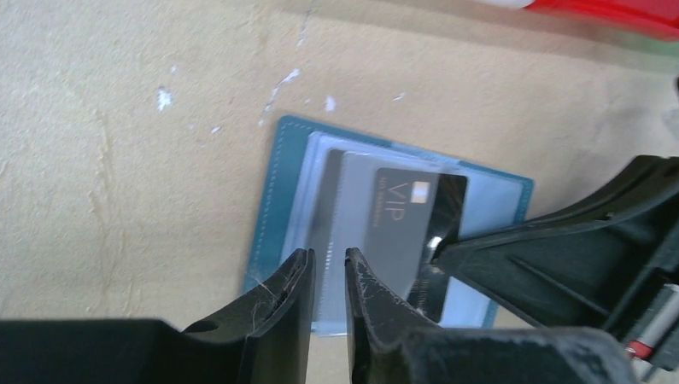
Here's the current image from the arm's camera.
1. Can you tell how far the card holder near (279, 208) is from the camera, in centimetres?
~17.3 cm
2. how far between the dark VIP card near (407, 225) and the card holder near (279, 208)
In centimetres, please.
~6.6 cm
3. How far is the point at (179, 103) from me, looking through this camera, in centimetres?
~15.3 cm
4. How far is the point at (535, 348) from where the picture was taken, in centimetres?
~3.1 cm
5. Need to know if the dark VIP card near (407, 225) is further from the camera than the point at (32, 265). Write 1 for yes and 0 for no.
1
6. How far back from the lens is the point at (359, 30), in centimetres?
~17.2 cm
